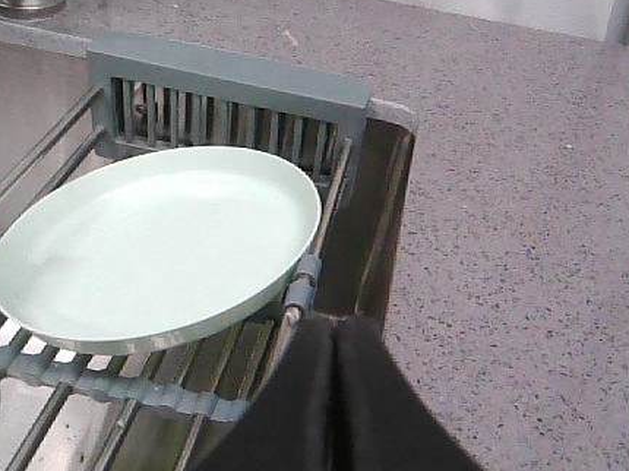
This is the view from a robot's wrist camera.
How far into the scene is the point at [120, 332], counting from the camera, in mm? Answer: 371 mm
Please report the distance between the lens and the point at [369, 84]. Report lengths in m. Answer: 0.501 m
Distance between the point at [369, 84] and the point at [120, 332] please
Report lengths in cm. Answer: 24.2 cm
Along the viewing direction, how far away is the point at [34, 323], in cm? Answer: 37.0 cm
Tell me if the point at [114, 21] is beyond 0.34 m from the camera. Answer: yep
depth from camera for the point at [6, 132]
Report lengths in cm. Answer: 53.4 cm
